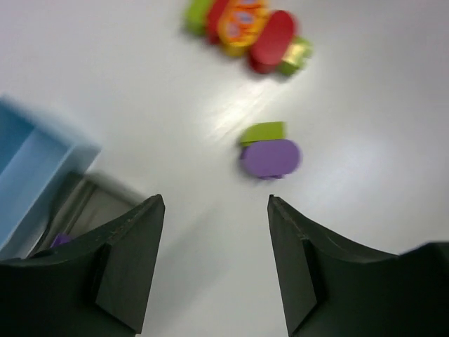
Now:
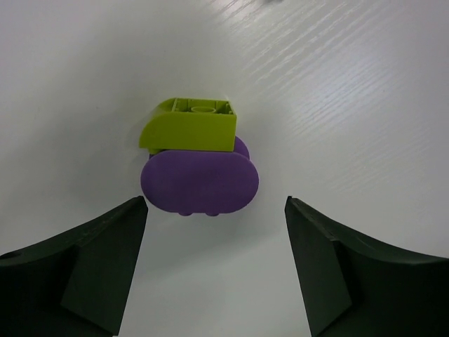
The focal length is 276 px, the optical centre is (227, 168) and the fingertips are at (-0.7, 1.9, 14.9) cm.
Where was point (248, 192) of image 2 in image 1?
[294, 161]
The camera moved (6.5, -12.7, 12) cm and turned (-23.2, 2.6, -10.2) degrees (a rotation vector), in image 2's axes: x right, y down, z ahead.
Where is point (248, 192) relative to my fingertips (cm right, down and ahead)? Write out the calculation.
In image 1: (294, 161)
Lens distortion: small
With the camera's turn undone = (294, 161) rotated by (23.2, -2.6, 10.2) degrees = (297, 55)
Shift in y = 55 - 192 = -137 px
Pixels from centre = 55 - 168 = -113 px
Depth = (focal length * move down - pixels from centre * move ahead) / shift = (276 * (-12.7) - (-113) * 12) / (-137) = (-3505.2 - (-1356)) / (-137) = -2149.2 / (-137) = 15.7 cm
Right of the camera = (x - centre x) * depth / focal length = (248 - 227) * 15.7 / 276 = 1.2 cm
Down from the camera = (y - centre y) * depth / focal length = (192 - 168) * 15.7 / 276 = 1.4 cm
From the fingertips = (right, down, depth) - fingertips = (1.2, 1.4, 15.7) - (-0.7, 1.9, 14.9) = (1.9, -0.5, 0.8) cm
Between the fingers? maybe
